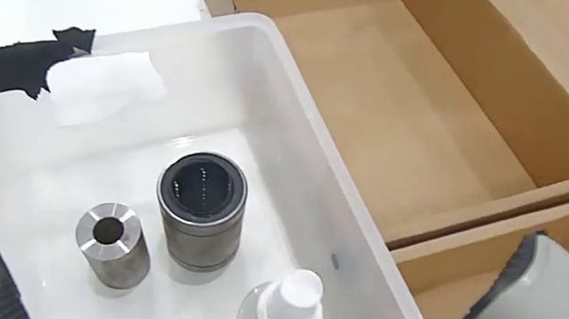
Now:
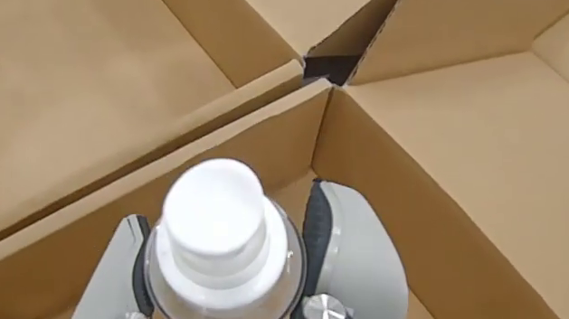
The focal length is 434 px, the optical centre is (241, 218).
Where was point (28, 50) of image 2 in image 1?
[354, 86]
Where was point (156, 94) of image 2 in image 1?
[458, 150]
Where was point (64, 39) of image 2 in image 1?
[382, 85]
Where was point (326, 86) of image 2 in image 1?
out of view
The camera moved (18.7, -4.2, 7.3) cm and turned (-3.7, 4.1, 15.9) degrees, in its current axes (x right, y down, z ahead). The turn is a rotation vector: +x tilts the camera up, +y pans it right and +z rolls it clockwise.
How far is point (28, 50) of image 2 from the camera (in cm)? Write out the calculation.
Match in image 1: (354, 86)
Lens distortion: small
Without the rotation = (354, 86) rotated by (3.7, -4.1, -15.9) degrees = (280, 35)
Parallax in x = 280 - 28 = 252 px
Pixels from centre = 280 - 241 = 39 px
Depth = (focal length * move right - pixels from centre * move ahead) / parallax = (434 * 18.7 - 39 * 7.3) / 252 = (8115.8 - 284.7) / 252 = 7831.1 / 252 = 31.1 cm
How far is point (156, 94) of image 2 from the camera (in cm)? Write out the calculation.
Match in image 1: (458, 150)
Lens distortion: small
Without the rotation = (458, 150) rotated by (3.7, -4.1, -15.9) degrees = (394, 72)
Parallax in x = 394 - 156 = 238 px
Pixels from centre = 394 - 241 = 153 px
Depth = (focal length * move right - pixels from centre * move ahead) / parallax = (434 * 18.7 - 153 * 7.3) / 238 = (8115.8 - 1116.9) / 238 = 6998.9 / 238 = 29.4 cm
